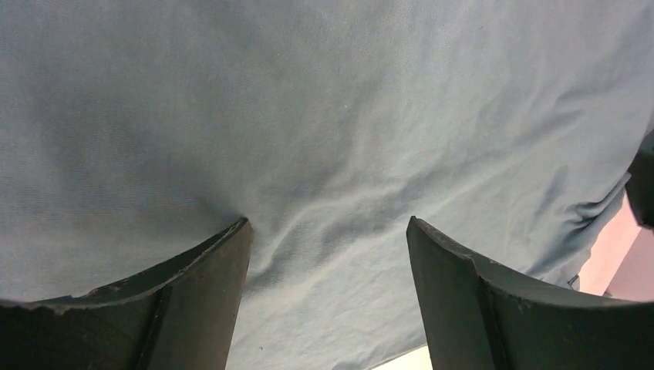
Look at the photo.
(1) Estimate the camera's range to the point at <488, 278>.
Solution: About 8.2 cm
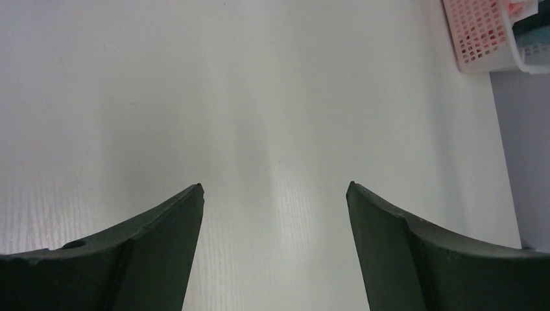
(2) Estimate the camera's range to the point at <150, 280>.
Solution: About 8.6 cm
